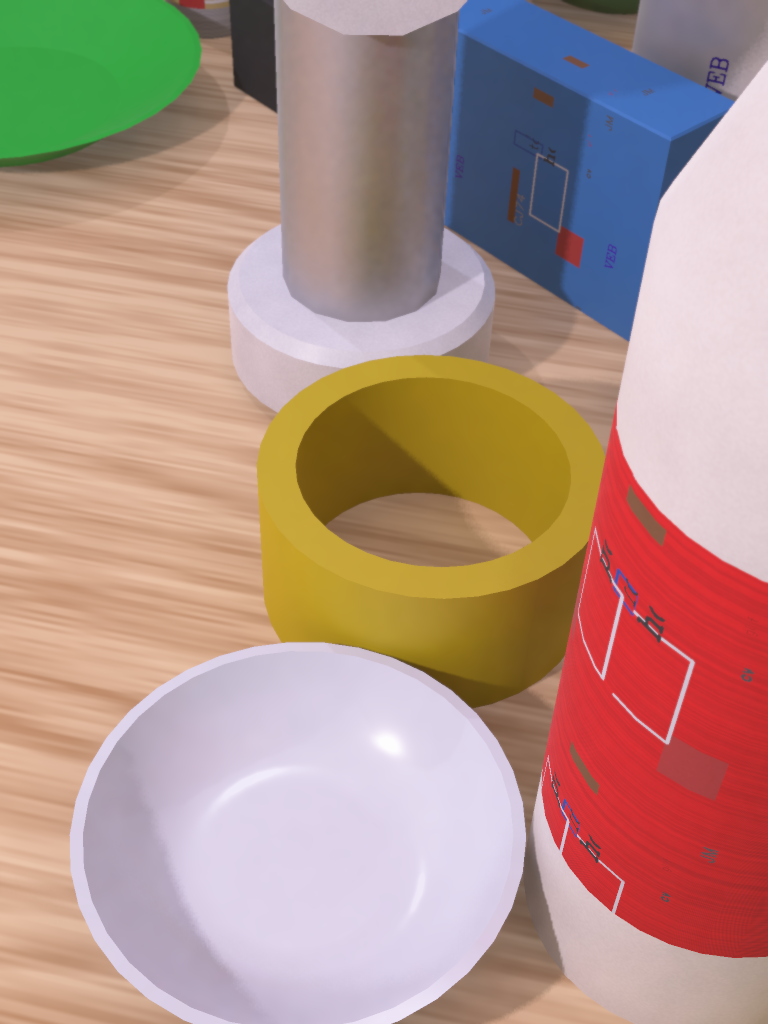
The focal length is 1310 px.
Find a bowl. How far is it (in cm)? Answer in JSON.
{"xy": [297, 839], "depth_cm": 32.8}
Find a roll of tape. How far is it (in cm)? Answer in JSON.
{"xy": [441, 451], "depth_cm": 40.8}
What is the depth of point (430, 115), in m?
0.38
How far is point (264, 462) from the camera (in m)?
0.36
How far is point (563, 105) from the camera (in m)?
0.45
